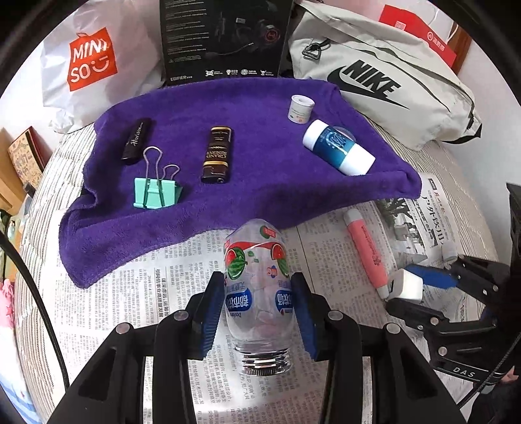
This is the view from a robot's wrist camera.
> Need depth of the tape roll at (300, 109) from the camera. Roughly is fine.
22 centimetres
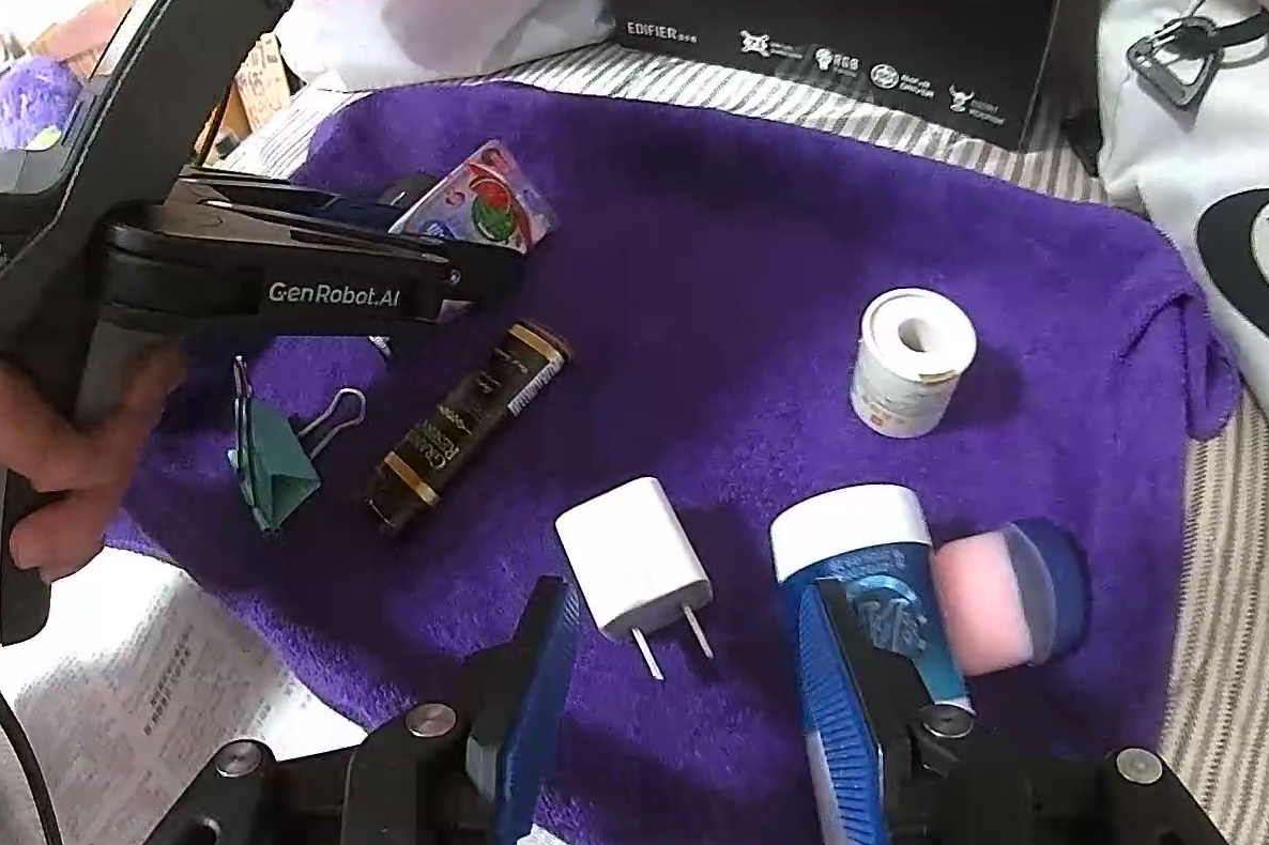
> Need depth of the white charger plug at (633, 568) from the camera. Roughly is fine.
14 centimetres
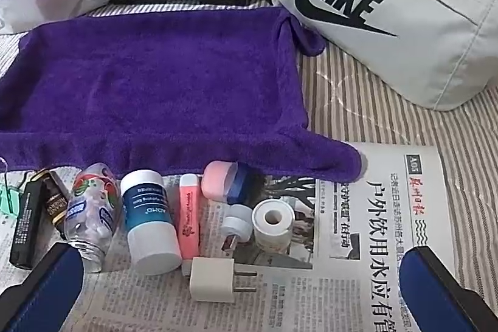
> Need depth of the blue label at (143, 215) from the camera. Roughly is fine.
25 centimetres
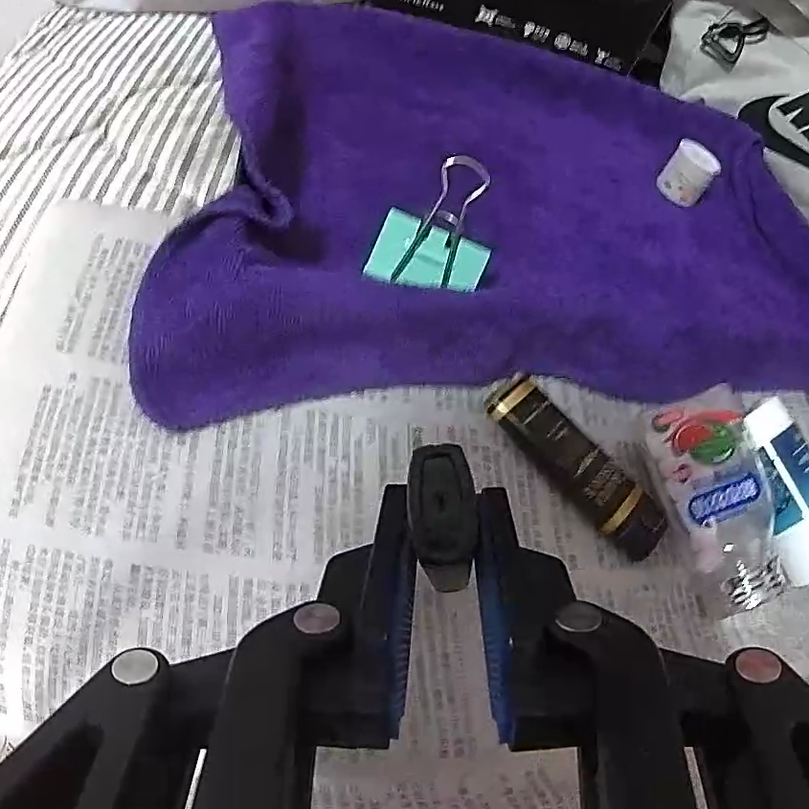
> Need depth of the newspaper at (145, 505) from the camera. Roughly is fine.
15 centimetres
